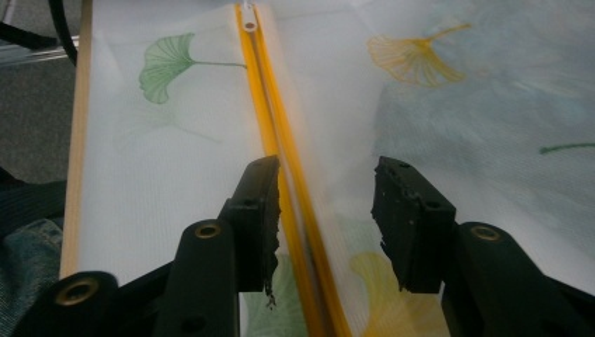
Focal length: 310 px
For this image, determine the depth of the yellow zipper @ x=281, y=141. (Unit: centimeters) Depth: 15.5 centimetres.
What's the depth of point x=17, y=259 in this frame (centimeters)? Somewhere near 21.5 centimetres.
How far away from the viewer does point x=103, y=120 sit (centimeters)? Maybe 16.2 centimetres.
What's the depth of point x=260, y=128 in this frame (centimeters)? Looks like 15.9 centimetres.
